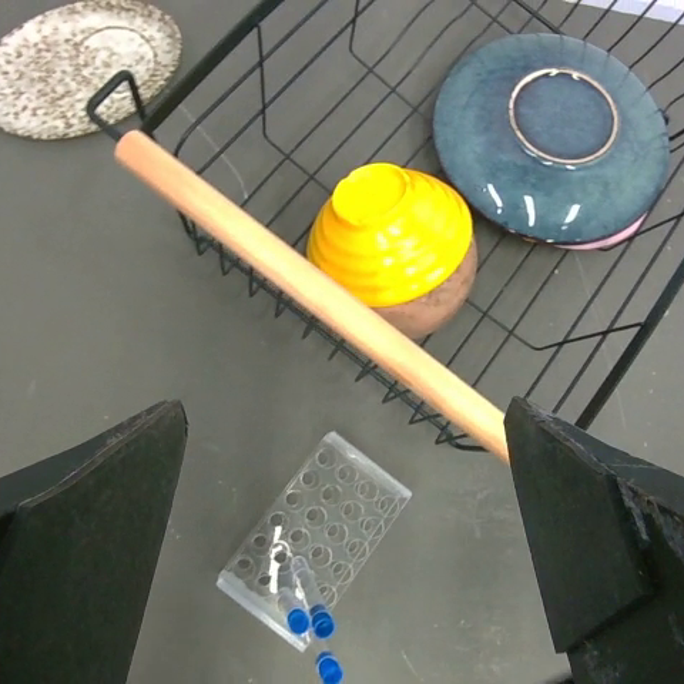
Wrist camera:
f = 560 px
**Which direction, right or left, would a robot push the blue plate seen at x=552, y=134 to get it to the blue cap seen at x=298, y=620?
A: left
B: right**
A: left

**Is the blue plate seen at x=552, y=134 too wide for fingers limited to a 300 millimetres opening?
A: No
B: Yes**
A: No

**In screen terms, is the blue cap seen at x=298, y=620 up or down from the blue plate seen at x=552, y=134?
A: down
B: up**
A: down

